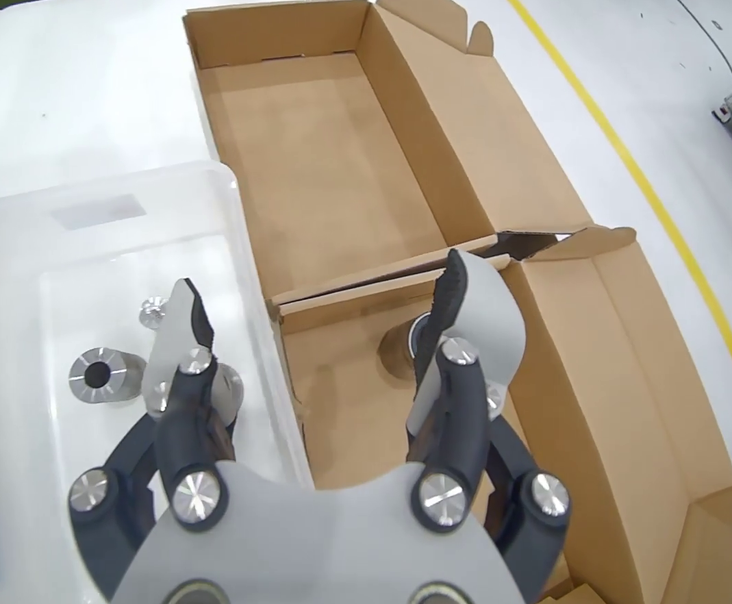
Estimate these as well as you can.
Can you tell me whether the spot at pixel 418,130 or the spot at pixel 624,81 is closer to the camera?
The spot at pixel 418,130
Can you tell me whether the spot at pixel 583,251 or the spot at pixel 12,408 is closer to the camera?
The spot at pixel 12,408
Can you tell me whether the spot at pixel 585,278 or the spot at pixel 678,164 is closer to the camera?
The spot at pixel 585,278
